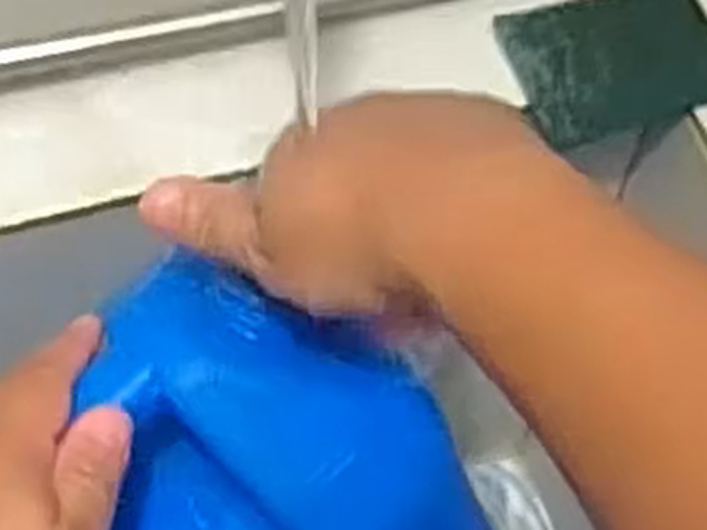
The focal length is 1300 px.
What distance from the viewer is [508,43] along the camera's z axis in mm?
667

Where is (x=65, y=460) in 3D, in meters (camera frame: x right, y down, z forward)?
(-0.099, 0.067, 0.438)

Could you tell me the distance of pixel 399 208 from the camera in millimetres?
389

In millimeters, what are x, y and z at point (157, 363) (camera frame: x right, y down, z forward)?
(-70, 35, 460)

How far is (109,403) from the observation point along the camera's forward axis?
454 mm

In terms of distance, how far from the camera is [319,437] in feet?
1.552

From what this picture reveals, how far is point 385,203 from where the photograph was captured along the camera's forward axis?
1.286 ft

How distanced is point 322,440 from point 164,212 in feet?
0.331

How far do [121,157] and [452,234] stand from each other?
29.9 centimetres

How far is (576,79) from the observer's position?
64.9cm

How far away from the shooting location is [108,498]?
431 mm

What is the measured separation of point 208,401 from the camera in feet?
1.505

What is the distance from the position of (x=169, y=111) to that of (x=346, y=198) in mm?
254

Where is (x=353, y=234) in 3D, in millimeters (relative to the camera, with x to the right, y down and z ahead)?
(0, -9, 398)

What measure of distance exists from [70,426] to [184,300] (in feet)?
0.221

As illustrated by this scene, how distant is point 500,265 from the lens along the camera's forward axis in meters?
0.358

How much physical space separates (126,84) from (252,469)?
0.245 metres
